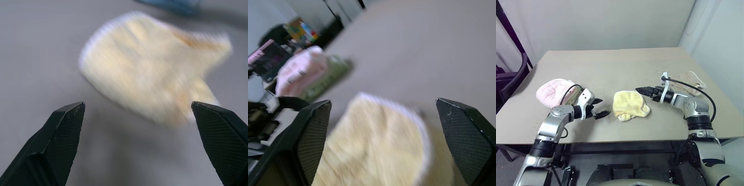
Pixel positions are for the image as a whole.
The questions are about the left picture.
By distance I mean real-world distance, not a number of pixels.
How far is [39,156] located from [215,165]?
0.270ft

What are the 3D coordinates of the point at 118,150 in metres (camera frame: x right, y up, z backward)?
(-0.005, -0.051, -0.135)

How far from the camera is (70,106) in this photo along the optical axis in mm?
91

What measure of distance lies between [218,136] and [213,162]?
1.5cm

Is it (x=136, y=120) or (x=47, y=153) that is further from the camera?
(x=136, y=120)

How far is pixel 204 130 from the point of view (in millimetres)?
89

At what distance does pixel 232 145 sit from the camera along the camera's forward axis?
0.064 metres

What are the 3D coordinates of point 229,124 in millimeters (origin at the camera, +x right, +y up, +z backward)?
(47, -14, -67)

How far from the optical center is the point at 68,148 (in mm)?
74

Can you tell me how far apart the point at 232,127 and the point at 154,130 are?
0.297ft

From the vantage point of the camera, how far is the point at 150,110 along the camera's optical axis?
0.162 metres

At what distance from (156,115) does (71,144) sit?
0.104 metres

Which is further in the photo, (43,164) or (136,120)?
(136,120)

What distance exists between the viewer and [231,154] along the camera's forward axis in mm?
65

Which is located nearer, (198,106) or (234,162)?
(234,162)

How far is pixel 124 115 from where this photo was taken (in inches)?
6.42

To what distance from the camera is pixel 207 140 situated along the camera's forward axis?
3.35 inches
